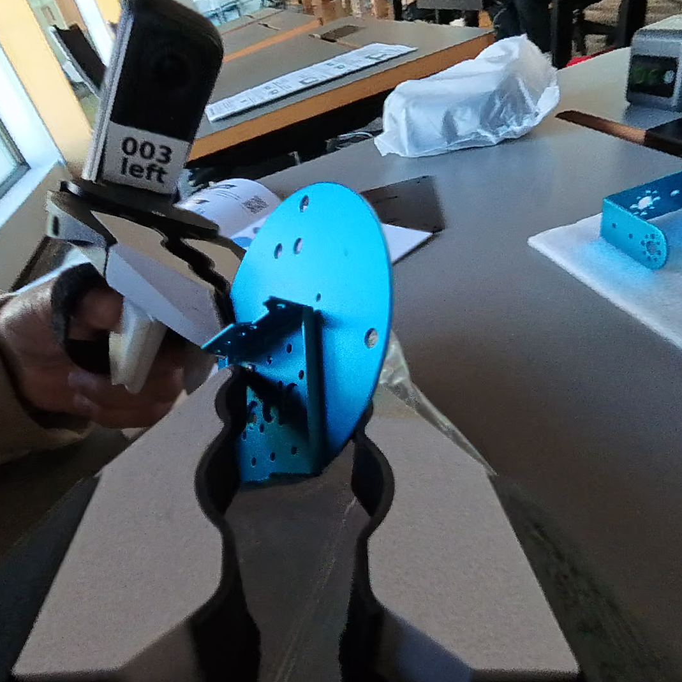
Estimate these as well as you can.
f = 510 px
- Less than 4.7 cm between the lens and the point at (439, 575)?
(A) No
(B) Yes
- (A)
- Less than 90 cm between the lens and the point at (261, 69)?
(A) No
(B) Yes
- (A)
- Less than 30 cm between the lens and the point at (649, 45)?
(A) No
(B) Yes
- (A)
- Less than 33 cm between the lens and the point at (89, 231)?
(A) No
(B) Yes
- (B)
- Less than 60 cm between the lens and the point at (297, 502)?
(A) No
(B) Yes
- (B)
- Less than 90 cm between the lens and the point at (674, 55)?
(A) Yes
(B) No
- (A)
